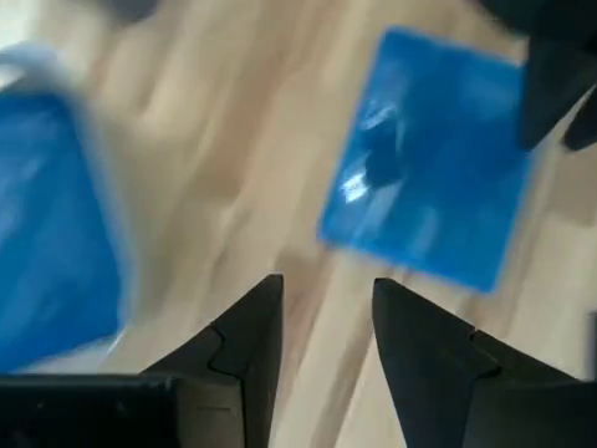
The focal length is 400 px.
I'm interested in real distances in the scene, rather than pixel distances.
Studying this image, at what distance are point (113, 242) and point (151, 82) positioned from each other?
0.456 ft

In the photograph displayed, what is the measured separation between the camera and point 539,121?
21.4cm

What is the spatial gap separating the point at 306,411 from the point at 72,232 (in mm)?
209

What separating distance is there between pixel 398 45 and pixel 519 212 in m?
0.164

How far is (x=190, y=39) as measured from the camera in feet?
1.087

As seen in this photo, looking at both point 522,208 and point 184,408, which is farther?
point 522,208

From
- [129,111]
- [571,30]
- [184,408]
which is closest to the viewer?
[184,408]

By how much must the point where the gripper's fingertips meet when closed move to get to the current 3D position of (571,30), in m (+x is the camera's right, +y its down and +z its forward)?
(0.094, -0.094, 0.043)

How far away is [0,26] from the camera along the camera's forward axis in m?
0.337

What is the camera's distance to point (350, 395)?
0.302 metres

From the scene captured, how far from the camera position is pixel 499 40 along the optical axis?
0.325 meters

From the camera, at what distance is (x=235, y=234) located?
316 millimetres

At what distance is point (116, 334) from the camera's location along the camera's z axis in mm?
265

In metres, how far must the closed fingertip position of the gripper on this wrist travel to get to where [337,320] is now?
0.206

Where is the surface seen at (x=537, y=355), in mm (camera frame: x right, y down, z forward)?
(182, 100, 302)

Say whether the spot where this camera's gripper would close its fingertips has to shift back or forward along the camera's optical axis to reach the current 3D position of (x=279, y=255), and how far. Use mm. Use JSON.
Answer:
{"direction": "forward", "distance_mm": 204}

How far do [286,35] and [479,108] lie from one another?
166 mm

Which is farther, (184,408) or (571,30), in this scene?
(571,30)

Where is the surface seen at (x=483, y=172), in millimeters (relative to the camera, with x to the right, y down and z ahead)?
(144, -40, 314)

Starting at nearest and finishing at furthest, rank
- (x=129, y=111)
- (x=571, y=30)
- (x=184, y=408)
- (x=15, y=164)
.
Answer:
1. (x=184, y=408)
2. (x=571, y=30)
3. (x=15, y=164)
4. (x=129, y=111)

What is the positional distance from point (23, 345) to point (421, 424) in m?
0.251

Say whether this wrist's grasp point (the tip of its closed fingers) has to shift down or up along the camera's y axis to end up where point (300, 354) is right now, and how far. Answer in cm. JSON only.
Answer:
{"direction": "down", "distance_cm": 7.9}

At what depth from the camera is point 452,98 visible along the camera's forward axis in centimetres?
31.9

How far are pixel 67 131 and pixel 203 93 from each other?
0.105 m

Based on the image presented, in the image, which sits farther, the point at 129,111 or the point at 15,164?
the point at 129,111

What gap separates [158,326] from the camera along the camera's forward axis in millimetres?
310

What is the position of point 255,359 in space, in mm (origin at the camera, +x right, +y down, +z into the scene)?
(-7, 22, 65)
